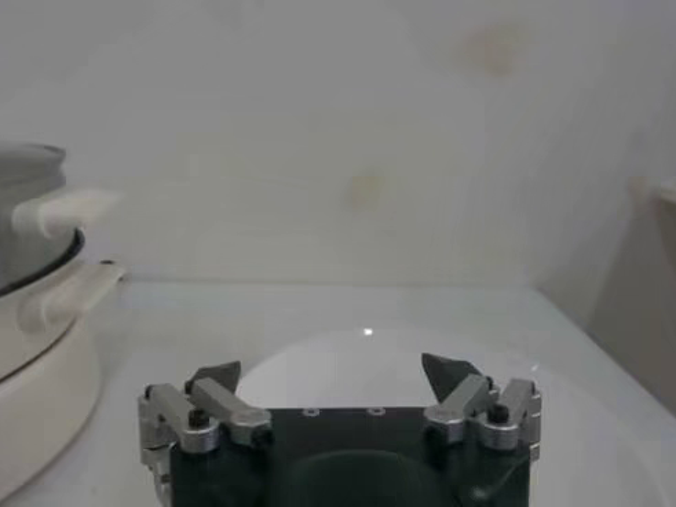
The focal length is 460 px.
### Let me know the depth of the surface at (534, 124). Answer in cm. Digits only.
62.0

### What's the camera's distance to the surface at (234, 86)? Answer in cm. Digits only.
58.0

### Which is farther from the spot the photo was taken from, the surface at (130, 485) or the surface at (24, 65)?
surface at (24, 65)

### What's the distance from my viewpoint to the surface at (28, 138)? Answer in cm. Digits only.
58.6

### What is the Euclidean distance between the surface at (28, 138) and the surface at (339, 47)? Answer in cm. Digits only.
43.2

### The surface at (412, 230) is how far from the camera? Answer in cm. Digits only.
65.9

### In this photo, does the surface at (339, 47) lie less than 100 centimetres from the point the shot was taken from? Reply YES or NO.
YES.

